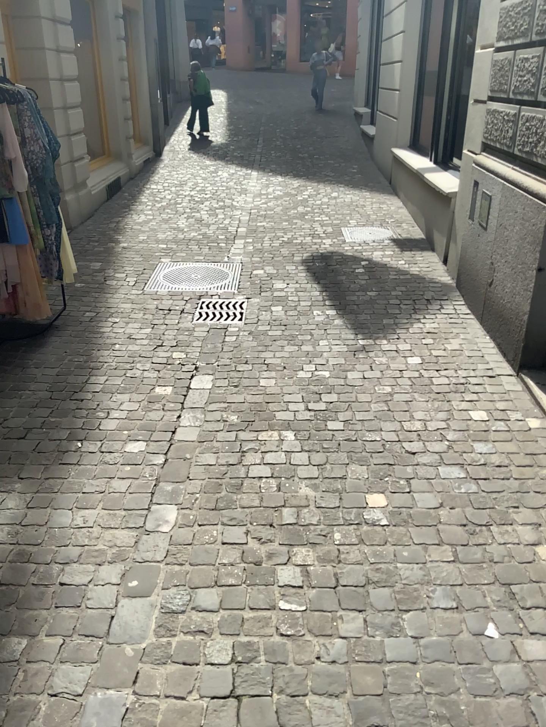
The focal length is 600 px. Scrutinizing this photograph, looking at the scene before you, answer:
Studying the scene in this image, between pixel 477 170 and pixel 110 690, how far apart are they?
3872mm

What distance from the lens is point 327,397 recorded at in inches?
130

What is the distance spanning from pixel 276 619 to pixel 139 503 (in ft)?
2.70

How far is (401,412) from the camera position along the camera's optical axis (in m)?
3.15

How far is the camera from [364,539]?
226cm

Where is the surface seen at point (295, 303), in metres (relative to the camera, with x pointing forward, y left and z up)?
(4.69, -0.19, 0.40)

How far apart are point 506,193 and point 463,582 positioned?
103 inches

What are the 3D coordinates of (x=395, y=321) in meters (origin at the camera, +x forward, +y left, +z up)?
(4.38, -0.90, 0.25)

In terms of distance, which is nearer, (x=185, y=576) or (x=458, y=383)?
(x=185, y=576)

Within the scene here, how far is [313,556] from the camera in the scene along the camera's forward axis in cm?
218

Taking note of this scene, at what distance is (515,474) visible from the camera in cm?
264

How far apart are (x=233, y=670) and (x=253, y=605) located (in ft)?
0.82

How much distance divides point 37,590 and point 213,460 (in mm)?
961

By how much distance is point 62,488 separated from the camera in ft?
8.36

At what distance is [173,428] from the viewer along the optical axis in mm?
3021

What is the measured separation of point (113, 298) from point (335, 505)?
2.95 m

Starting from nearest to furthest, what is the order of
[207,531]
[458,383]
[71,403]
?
[207,531] → [71,403] → [458,383]

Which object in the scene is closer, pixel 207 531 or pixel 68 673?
pixel 68 673

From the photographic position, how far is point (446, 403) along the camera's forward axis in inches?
127

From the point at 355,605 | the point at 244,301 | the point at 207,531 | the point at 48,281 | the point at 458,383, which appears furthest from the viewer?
the point at 244,301

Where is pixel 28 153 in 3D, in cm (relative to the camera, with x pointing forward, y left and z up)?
(381, 154, 128)

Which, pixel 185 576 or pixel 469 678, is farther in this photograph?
pixel 185 576

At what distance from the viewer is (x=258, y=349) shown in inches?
155
